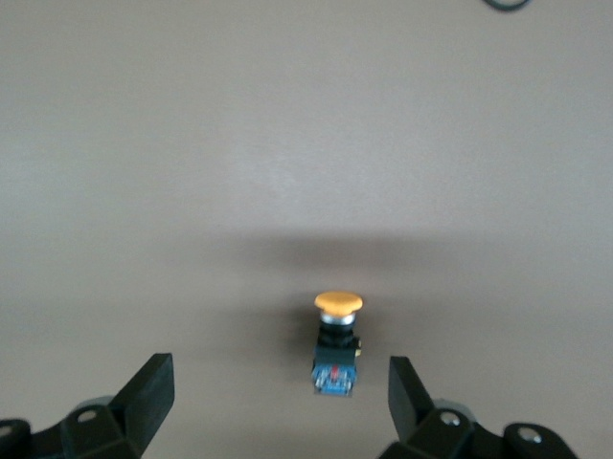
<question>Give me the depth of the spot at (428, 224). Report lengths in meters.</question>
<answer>0.32</answer>
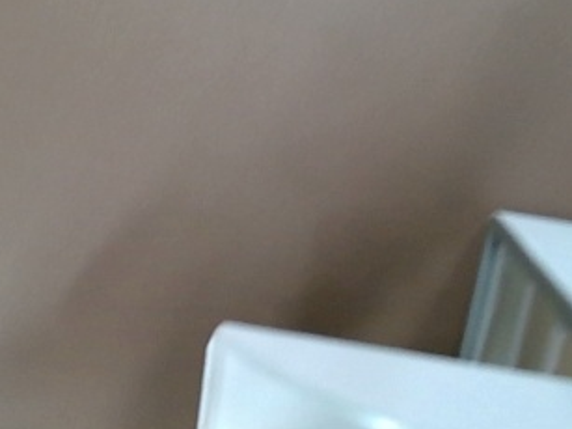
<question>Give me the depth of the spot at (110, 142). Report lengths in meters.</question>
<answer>0.48</answer>
